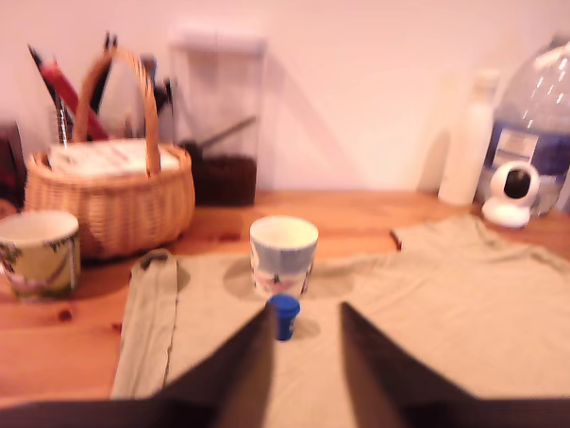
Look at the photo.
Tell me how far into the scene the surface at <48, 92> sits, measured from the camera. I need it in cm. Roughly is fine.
68cm.
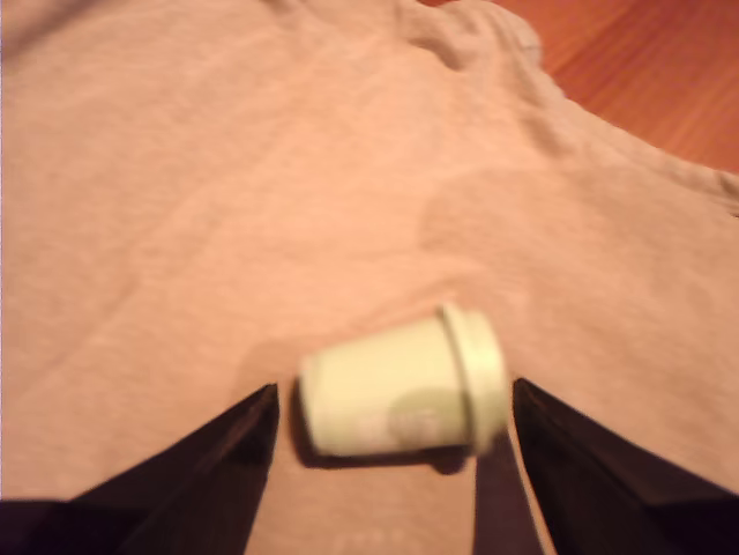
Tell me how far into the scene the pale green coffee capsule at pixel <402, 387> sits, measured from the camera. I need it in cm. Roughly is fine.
11cm.
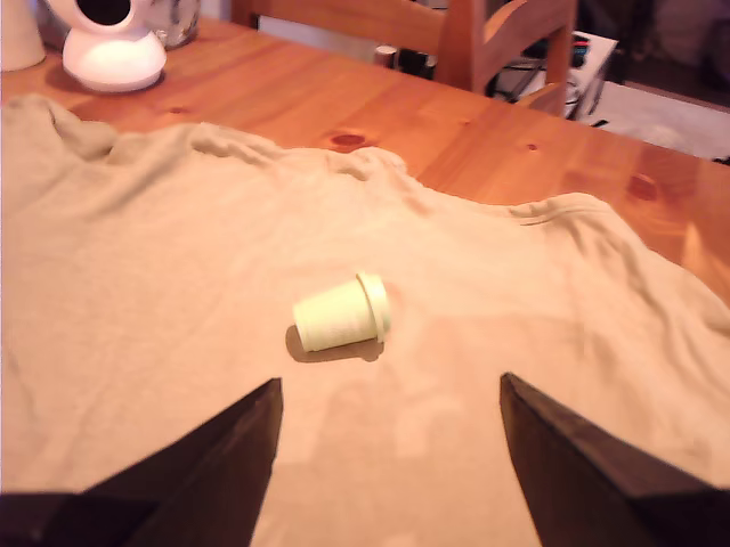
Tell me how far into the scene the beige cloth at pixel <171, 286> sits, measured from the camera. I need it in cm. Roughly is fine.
27cm.
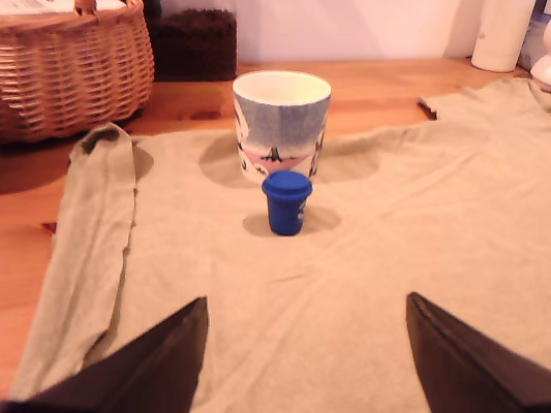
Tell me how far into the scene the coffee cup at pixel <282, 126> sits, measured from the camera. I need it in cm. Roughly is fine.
36cm.
